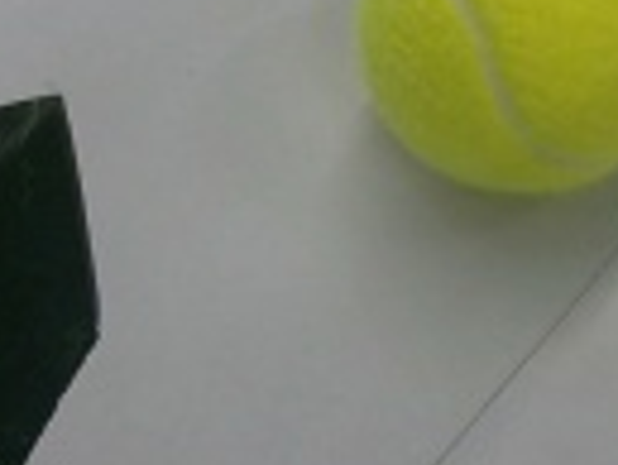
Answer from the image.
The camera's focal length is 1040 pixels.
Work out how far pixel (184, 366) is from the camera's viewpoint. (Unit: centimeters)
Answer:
Looks like 20.8 cm.
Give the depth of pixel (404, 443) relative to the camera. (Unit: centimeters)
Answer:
I'd say 19.9 cm.
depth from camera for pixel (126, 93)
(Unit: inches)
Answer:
I'd estimate 9.5 in.
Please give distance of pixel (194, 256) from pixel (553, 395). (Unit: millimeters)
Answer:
My estimate is 78 mm.
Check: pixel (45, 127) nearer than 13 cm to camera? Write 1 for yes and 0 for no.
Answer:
1
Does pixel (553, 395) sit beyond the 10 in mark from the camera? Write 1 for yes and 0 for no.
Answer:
0
